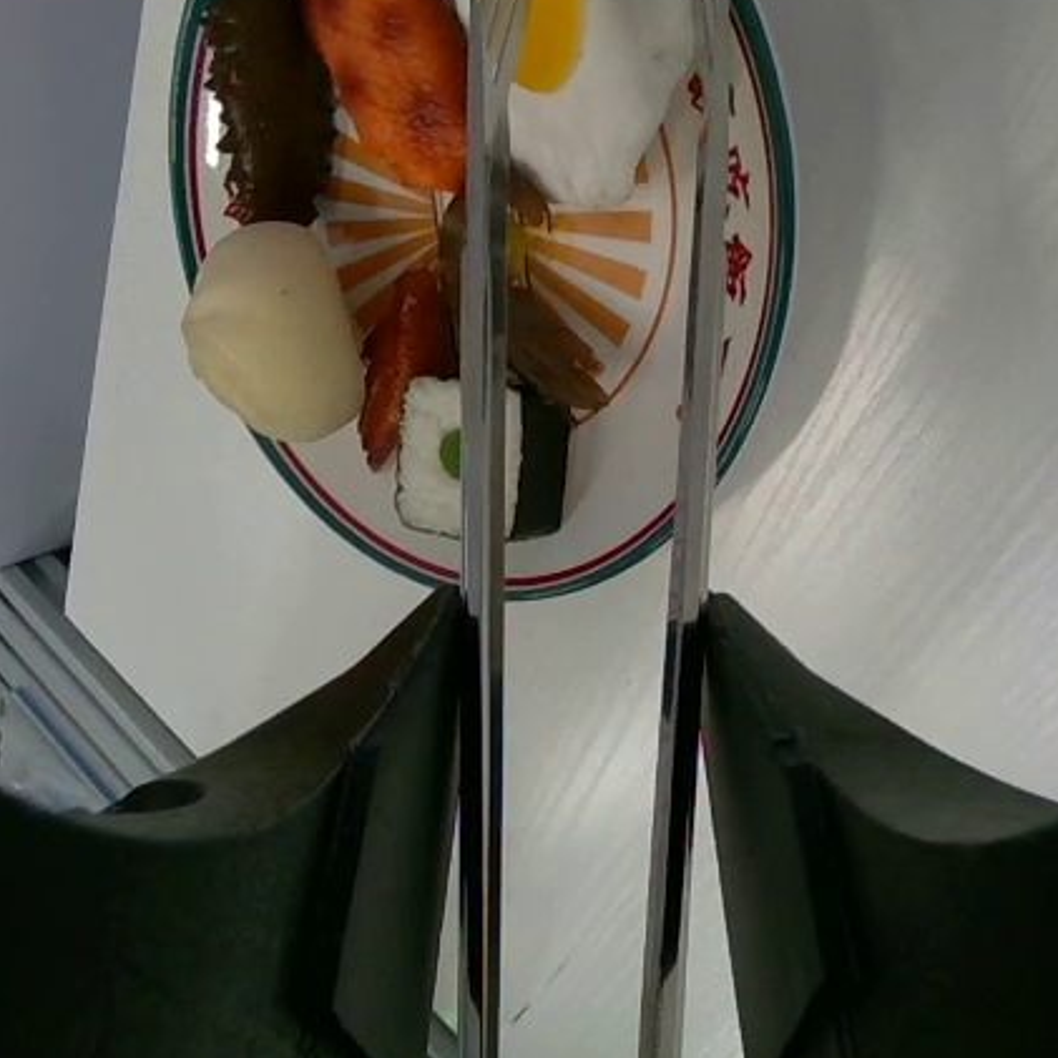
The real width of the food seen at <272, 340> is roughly 4.4 centimetres.
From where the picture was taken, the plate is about 23.9 centimetres away.
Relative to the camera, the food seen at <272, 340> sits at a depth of 24.4 centimetres.
